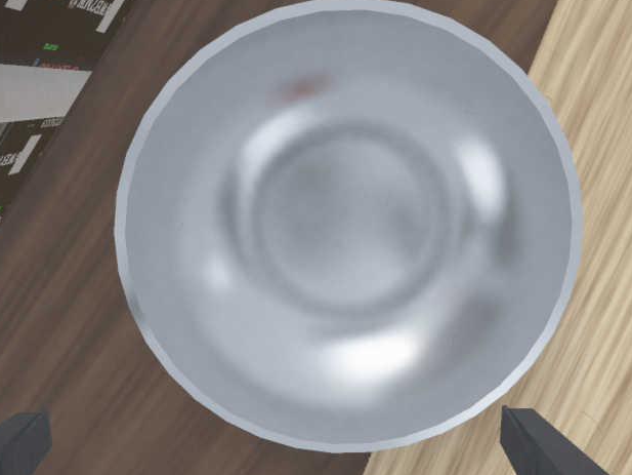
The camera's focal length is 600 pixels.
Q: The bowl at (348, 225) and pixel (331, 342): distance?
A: 40 millimetres
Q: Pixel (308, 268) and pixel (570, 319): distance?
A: 93 millimetres
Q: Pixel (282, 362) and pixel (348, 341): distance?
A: 24 millimetres
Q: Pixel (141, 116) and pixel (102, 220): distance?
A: 38 millimetres
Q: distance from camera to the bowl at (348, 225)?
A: 199 millimetres
